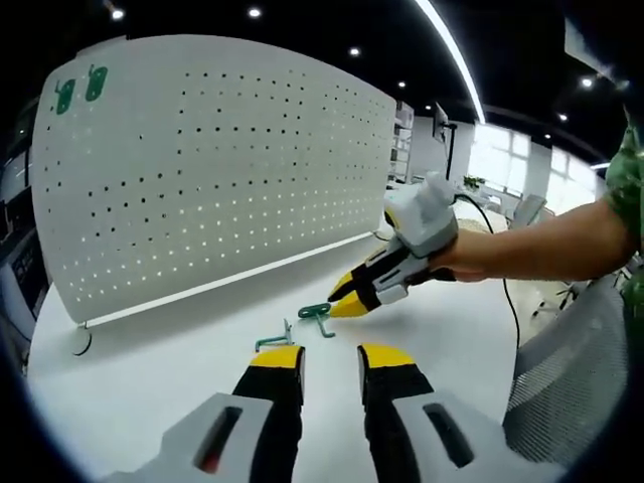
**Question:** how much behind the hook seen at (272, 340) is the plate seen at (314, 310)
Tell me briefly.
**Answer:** About 43 mm.

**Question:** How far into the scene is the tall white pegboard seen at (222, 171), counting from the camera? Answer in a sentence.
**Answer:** Its depth is about 246 mm.

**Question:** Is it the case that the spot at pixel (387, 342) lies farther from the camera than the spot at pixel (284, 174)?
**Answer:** Nope.

